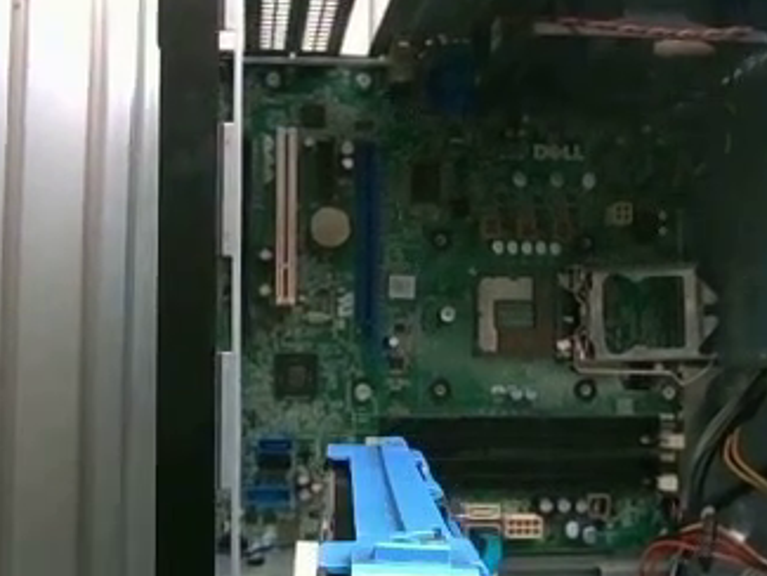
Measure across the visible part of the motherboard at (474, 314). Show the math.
Physical size ~ 21.7 cm
Endpoints: (474, 97), (474, 532)
Size in the image = 532 - 97 = 435 px
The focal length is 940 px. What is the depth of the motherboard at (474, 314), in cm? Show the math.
Depth = focal length * physical size / size in the image = 940 * 21.7 / 435 = 46.9 cm
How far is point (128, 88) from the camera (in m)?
0.476
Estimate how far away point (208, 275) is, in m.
0.301
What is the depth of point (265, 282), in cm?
45.3
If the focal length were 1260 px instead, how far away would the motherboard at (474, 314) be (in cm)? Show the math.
Depth = focal length * physical size / size in the image = 1260 * 21.7 / 435 = 62.9 cm
